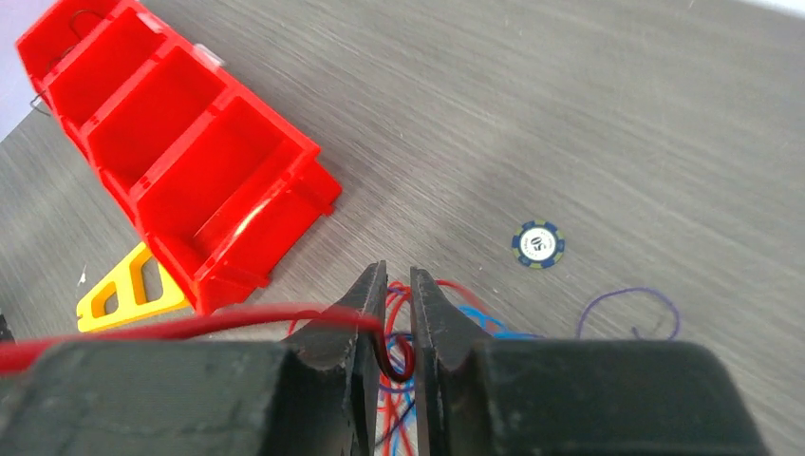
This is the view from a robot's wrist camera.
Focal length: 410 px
Work out how far the red tray at (219,184) is from the blue-rimmed poker chip at (537,241). Use meters. Digits only. Answer: 0.310
Tell me how wide the blue-rimmed poker chip is. Use meters. Digits only. Answer: 0.041
How much distance separates the camera from the blue-rimmed poker chip? Use meters. Digits only. Answer: 0.328
